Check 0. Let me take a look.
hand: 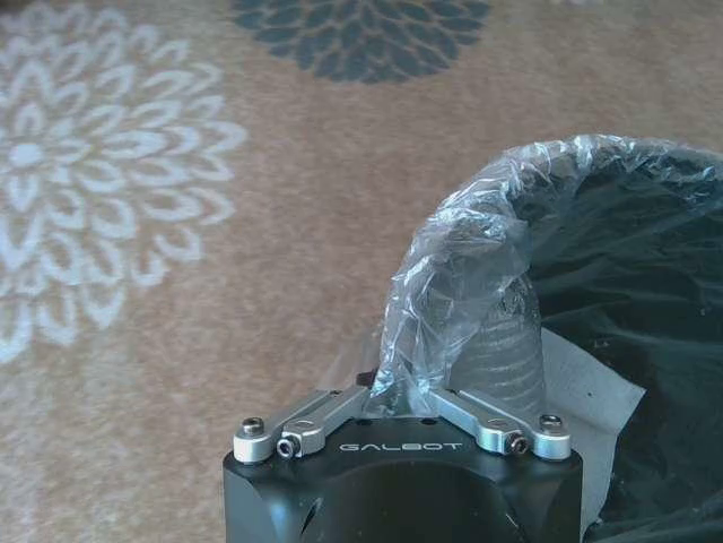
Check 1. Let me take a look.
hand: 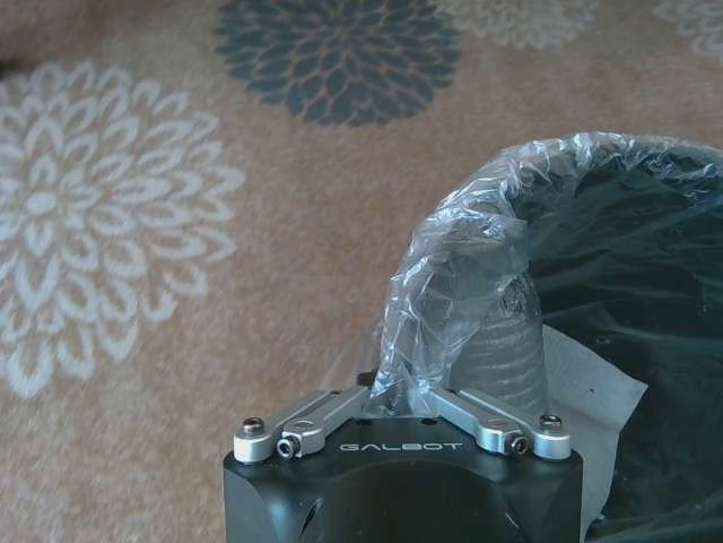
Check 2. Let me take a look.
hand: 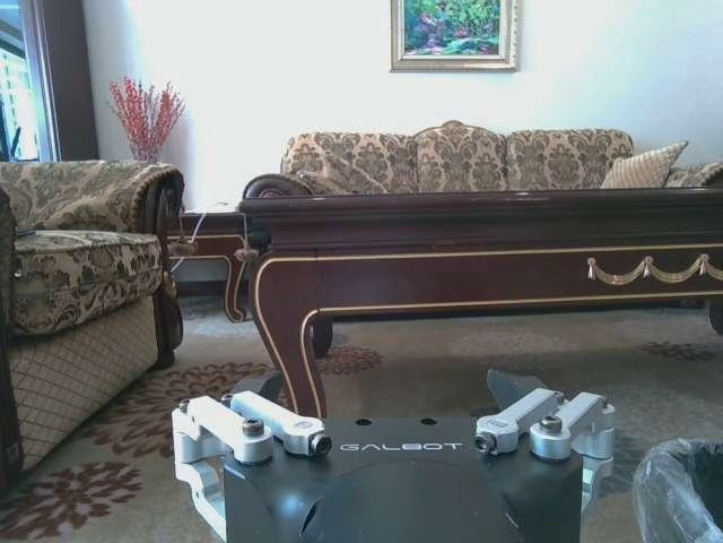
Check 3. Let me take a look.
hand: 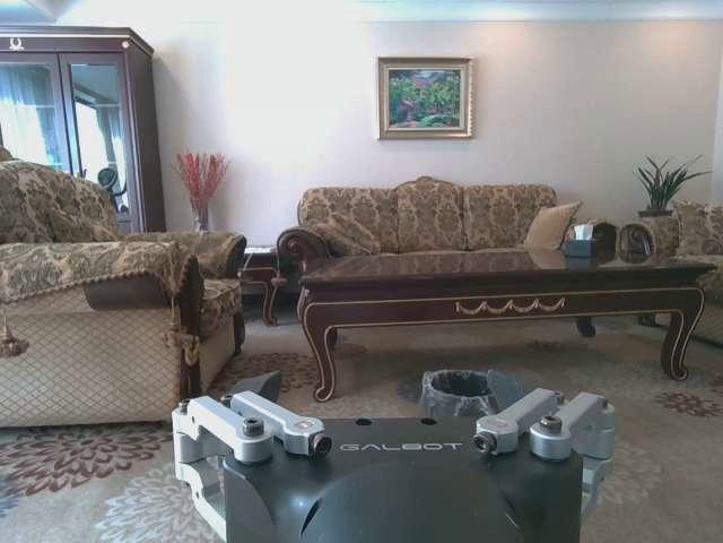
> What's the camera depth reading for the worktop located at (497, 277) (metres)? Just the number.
1.737
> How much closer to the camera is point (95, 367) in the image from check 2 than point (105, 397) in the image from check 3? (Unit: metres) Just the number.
0.502
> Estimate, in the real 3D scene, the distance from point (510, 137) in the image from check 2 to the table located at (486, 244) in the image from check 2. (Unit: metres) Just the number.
2.034
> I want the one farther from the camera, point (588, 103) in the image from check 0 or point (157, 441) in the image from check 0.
point (588, 103) in the image from check 0
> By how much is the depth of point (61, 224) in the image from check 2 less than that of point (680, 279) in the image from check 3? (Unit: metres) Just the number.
0.606
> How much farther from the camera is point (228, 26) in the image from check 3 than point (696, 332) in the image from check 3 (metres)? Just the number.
1.091
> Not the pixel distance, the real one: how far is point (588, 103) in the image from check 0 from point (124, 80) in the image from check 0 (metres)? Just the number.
0.575
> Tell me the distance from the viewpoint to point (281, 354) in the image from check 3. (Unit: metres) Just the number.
2.381
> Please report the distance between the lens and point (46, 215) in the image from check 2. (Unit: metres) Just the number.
1.219
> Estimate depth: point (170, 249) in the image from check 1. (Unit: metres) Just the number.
0.500
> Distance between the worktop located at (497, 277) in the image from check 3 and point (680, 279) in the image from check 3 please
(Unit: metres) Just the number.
0.778
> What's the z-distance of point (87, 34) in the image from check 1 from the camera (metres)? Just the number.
0.618
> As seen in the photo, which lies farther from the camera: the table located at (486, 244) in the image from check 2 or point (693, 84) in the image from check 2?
point (693, 84) in the image from check 2
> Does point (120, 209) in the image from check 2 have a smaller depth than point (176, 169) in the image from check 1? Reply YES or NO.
NO
